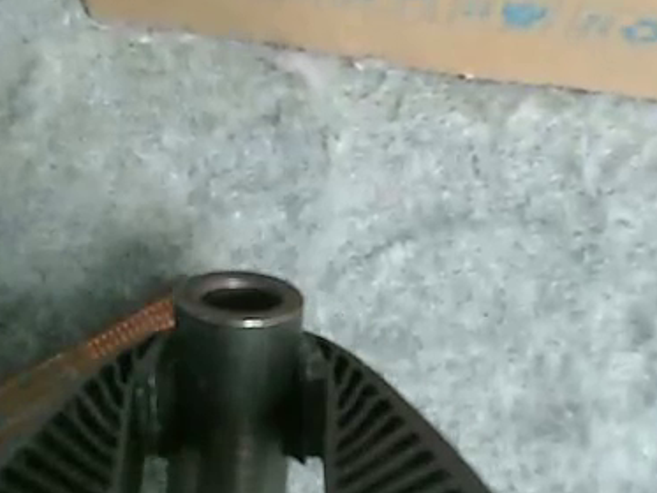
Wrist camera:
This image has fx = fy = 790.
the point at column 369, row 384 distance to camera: 111 mm
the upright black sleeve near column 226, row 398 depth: 114 mm
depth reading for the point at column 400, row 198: 165 mm
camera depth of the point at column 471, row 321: 158 mm
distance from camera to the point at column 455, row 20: 154 mm
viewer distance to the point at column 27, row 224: 159 mm
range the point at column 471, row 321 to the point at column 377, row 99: 51 mm
